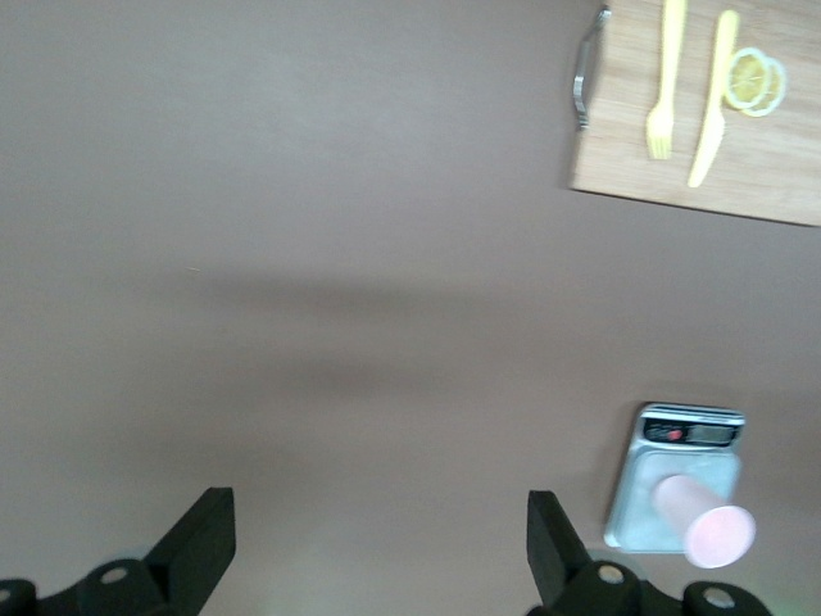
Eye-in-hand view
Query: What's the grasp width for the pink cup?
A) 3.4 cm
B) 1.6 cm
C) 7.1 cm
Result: C
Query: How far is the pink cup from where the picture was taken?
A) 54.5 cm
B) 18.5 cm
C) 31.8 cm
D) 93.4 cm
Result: A
